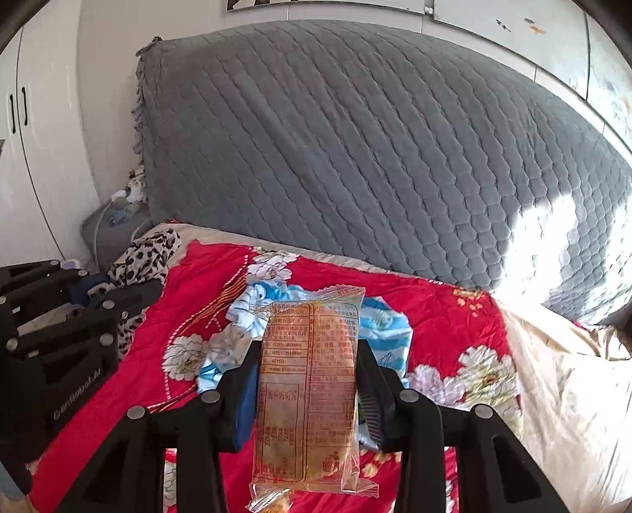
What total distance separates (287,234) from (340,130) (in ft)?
0.98

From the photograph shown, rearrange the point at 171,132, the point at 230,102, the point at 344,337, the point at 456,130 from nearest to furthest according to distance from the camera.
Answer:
the point at 344,337 < the point at 456,130 < the point at 230,102 < the point at 171,132

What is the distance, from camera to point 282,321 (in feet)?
0.34

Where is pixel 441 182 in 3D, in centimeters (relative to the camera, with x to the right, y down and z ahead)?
(28.5, -17.4, 52.1)

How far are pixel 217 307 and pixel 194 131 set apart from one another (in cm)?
46.6

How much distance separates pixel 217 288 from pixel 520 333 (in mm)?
721

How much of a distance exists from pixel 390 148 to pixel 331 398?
54.4 cm

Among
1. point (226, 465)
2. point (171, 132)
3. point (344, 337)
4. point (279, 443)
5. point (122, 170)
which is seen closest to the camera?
point (279, 443)

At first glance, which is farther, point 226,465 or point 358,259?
point 358,259

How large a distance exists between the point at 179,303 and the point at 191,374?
6.18 inches

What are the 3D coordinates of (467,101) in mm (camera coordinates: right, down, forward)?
(327, -345, 413)

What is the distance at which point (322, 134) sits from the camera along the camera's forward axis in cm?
53.2

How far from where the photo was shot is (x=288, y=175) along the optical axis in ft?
1.95

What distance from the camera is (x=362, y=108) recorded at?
48.3 cm

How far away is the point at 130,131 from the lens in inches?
36.08

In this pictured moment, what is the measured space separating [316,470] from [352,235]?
58.5 cm

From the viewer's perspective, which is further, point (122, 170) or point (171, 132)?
point (122, 170)

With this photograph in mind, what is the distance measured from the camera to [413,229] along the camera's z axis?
0.59 metres

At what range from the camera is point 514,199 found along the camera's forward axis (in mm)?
482

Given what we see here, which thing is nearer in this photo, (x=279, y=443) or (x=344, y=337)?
(x=279, y=443)

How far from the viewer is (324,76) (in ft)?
1.52

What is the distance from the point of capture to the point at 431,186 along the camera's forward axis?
0.53 meters

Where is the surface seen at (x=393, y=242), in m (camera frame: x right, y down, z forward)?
(0.191, -0.037, 0.618)
